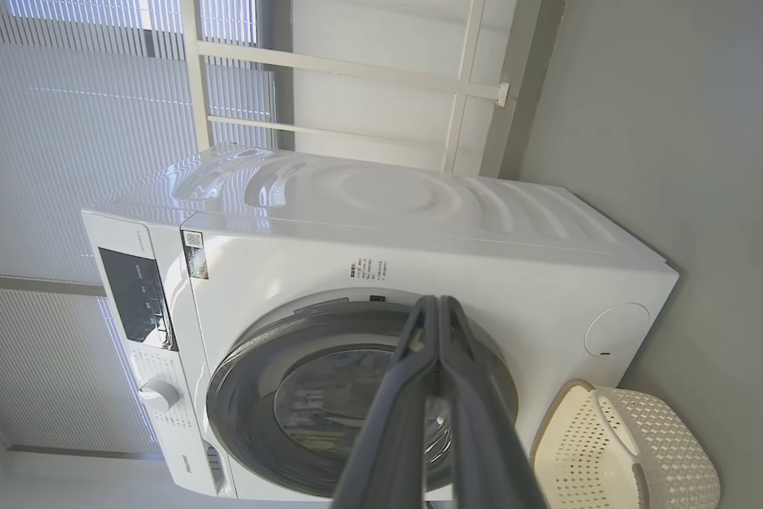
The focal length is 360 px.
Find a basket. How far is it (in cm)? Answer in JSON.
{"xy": [589, 464], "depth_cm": 63.1}
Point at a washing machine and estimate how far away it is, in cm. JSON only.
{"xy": [272, 251], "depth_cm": 42.1}
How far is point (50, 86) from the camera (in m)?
0.94
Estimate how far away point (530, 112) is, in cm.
109.7
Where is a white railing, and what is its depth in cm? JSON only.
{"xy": [461, 87], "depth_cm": 104.7}
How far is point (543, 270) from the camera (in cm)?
46.9
